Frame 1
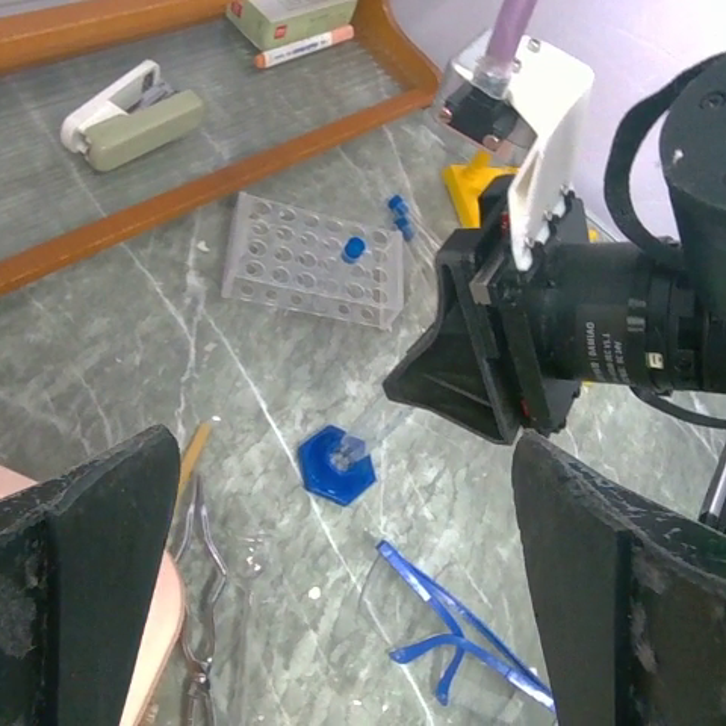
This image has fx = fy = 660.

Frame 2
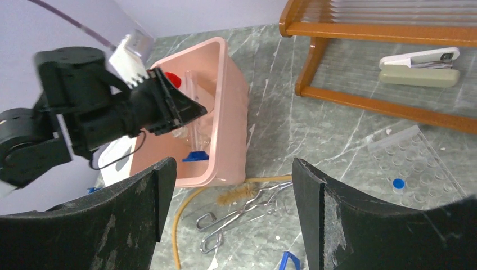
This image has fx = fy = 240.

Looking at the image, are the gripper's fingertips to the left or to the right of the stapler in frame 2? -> left
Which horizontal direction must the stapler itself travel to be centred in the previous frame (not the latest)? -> right
